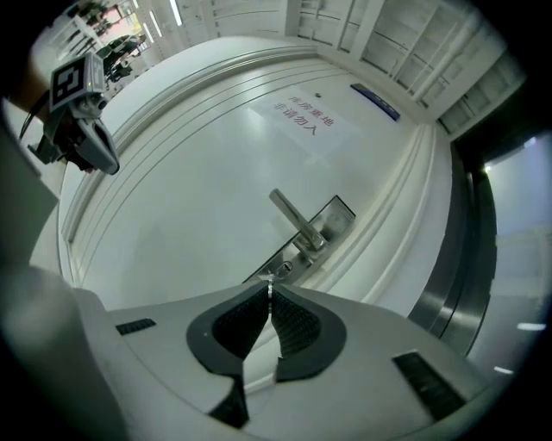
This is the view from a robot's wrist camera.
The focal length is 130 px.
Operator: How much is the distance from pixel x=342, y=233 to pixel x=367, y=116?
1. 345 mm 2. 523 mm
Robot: 2. 523 mm
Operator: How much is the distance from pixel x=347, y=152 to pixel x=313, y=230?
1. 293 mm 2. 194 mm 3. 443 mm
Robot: 1. 293 mm
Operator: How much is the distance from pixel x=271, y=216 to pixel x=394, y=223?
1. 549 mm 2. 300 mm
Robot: 2. 300 mm
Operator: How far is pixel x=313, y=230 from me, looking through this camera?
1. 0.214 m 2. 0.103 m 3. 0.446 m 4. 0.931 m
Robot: 1. 0.214 m
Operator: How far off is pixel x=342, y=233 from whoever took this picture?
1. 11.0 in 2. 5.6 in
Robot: 1. 11.0 in
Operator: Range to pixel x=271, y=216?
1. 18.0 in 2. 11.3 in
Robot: 2. 11.3 in
